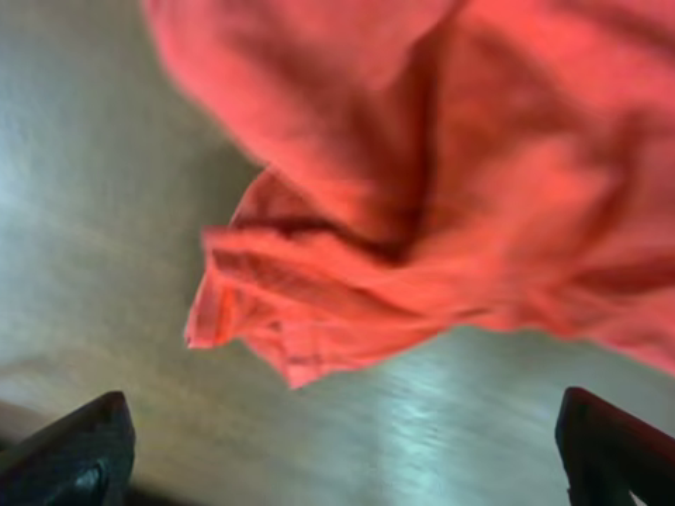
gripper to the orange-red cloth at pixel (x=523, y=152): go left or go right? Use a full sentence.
Compared with the jaws, the orange-red cloth at pixel (x=523, y=152) is off to the right.
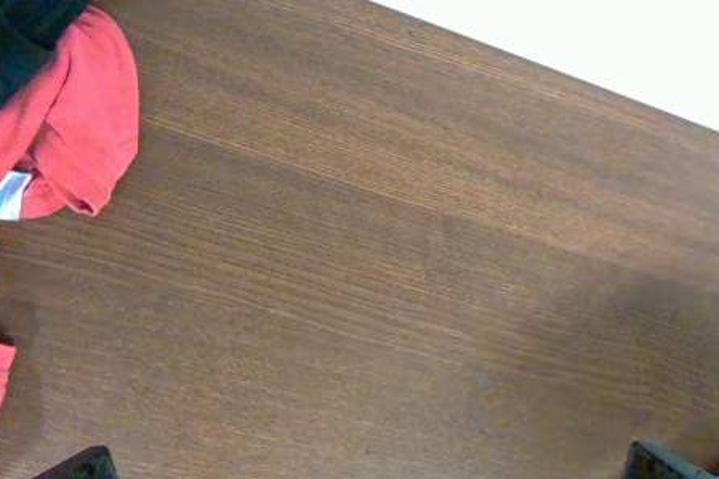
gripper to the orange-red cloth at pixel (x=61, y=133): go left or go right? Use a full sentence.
Compared with the jaws, the orange-red cloth at pixel (x=61, y=133) is off to the left.
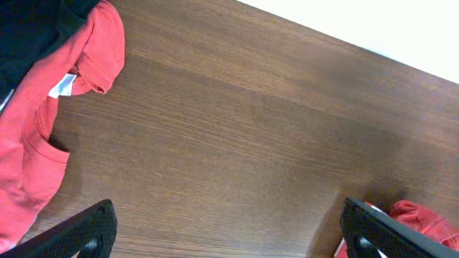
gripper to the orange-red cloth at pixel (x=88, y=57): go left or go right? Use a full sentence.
Compared with the jaws, the orange-red cloth at pixel (x=88, y=57) is off to the left.
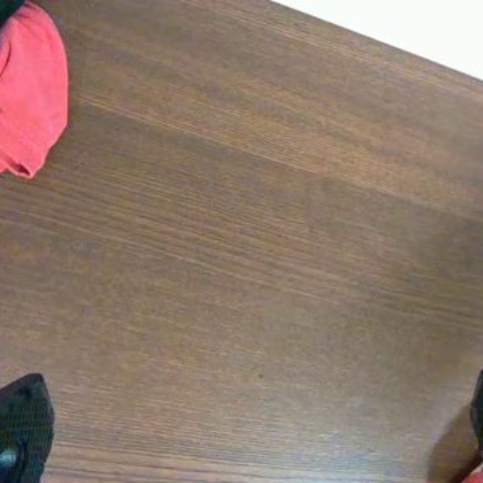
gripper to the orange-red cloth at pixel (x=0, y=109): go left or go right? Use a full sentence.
Compared with the jaws, the orange-red cloth at pixel (x=0, y=109) is off to the left.
